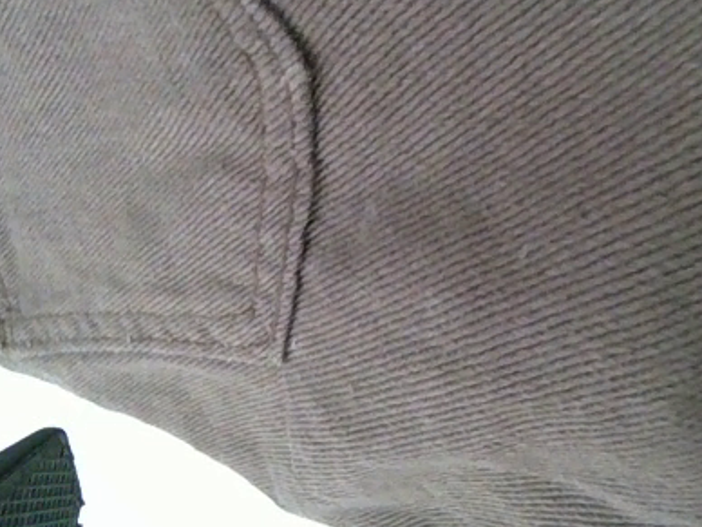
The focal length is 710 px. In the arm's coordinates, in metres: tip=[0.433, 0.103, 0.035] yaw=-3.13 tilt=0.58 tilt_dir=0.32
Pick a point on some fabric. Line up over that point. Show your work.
Fabric: pixel (455, 149)
Spot straight below the gripper: (451, 413)
Offset right in the picture: about -0.009 m
Offset up in the picture: about 0.034 m
Picture right, in the arm's axes = (cos(yaw), sin(yaw)) = (cos(-3.13), sin(-3.13)) = (-1.000, -0.012)
Picture up, in the arm's axes = (-sin(yaw), cos(yaw)) = (0.012, -1.000)
Move = offset right * picture right + offset up * picture up = -0.009 * (-1.000, -0.012) + 0.034 * (0.012, -1.000) = (0.009, -0.034) m
Target = tip + move = (0.433, 0.103) + (0.009, -0.034) = (0.442, 0.069) m
Distance to move = sqrt(0.009^2 + (-0.034)^2) = 0.035 m
Lined up already (within 0.02 m)? 0.035 >= 0.02, so no
